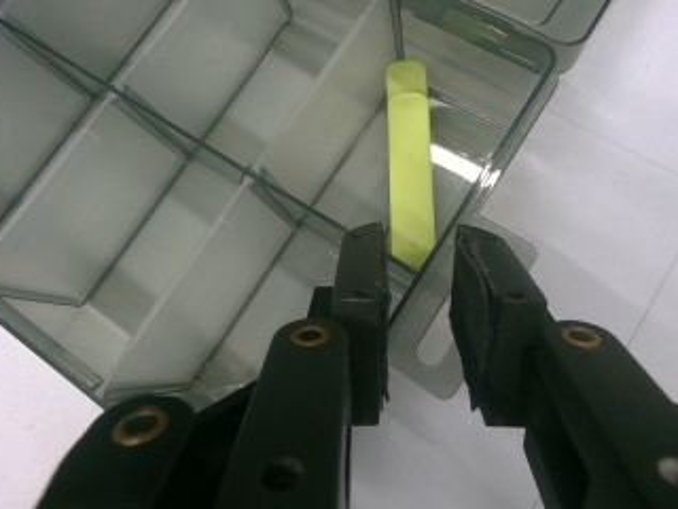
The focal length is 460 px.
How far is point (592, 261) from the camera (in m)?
0.14
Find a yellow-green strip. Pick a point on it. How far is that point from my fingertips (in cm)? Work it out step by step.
Where the fingertips would meet: at (419, 281), depth ~ 11.2 cm
Yellow-green strip: at (412, 172), depth ~ 13.9 cm
Ahead = object depth - fingertip depth = 13.9 - 11.2 = 2.7 cm
Right of the fingertips ~ 0.0 cm
Down from the fingertips ~ -3.1 cm
Total distance = sqrt(ahead**2 + right**2 + down**2) = sqrt(2.7**2 + 0.0**2 + (-3.1)**2) = 4.1 cm
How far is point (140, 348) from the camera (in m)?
0.11
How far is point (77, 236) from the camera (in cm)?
13.8
